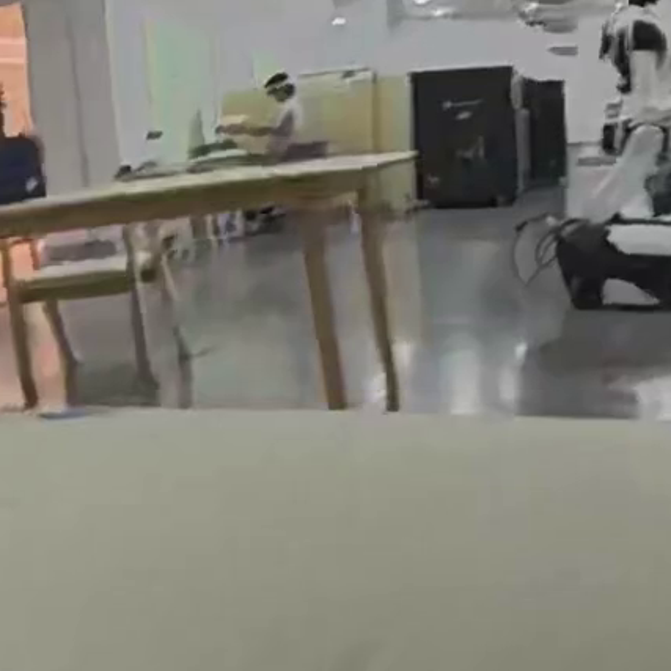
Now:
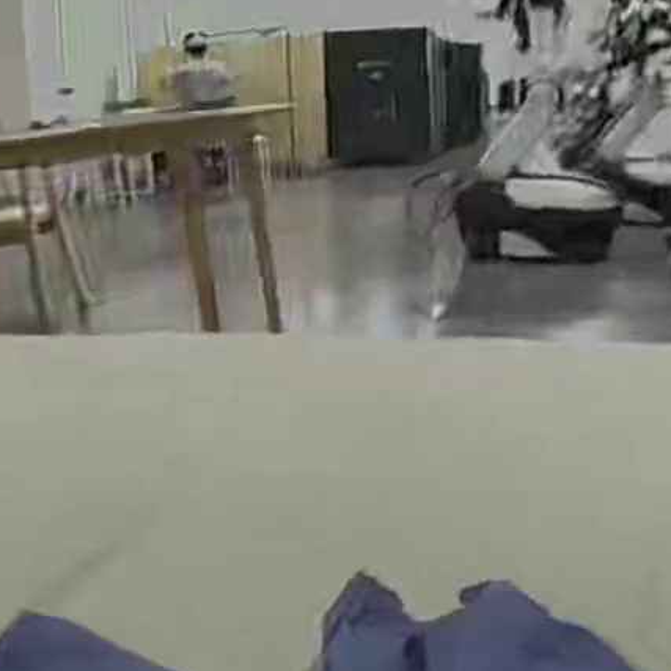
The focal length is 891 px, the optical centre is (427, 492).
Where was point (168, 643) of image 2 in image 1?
out of view
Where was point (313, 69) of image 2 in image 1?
[400, 110]
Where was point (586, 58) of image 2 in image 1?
out of view
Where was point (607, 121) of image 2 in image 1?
out of view
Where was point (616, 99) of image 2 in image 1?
out of view
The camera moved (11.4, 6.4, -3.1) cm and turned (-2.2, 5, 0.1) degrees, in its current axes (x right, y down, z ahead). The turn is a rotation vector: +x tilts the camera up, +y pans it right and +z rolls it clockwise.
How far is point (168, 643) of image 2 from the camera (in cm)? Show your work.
In image 1: out of view, so can't triangulate
Estimated depth: about 49.3 cm
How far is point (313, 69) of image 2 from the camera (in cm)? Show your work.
In image 1: (400, 110)
Lens distortion: too large to triangulate
Estimated depth: about 733.7 cm
